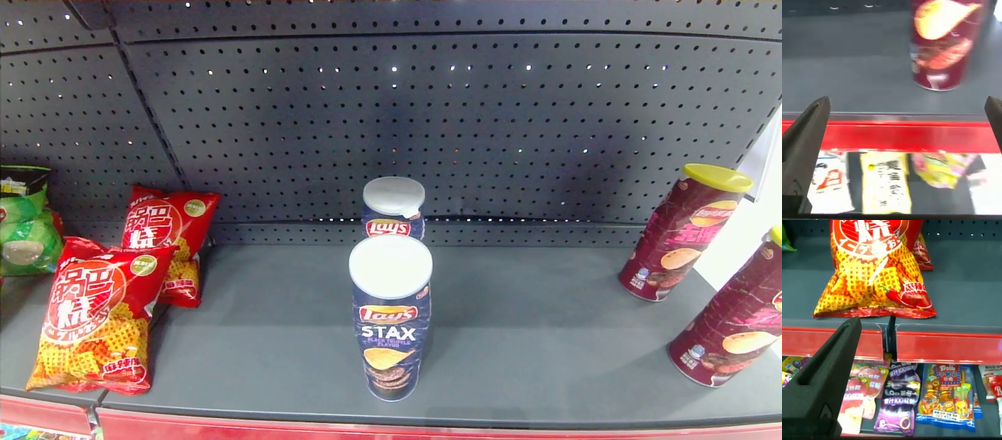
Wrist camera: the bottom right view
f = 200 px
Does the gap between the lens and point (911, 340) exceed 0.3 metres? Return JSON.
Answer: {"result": false}
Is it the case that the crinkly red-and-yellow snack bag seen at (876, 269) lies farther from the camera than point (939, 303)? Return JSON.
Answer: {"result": false}
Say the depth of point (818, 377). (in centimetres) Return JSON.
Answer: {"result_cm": 8.5}
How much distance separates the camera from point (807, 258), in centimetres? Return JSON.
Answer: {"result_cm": 41.5}
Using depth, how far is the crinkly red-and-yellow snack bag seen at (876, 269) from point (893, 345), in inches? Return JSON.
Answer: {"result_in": 3.5}
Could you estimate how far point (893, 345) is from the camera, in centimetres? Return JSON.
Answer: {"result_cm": 25.0}
